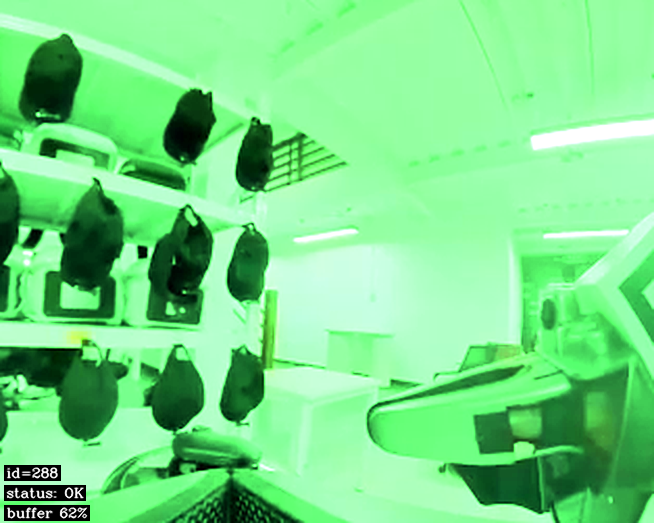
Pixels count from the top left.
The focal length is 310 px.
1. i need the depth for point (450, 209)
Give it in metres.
4.40 m
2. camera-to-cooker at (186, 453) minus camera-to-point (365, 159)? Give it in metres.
-2.88 m
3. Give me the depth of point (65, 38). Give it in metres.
0.56 m
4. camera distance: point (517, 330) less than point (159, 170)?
no
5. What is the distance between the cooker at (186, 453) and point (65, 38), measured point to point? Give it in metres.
0.98 m
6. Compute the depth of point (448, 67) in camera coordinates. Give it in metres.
2.21 m
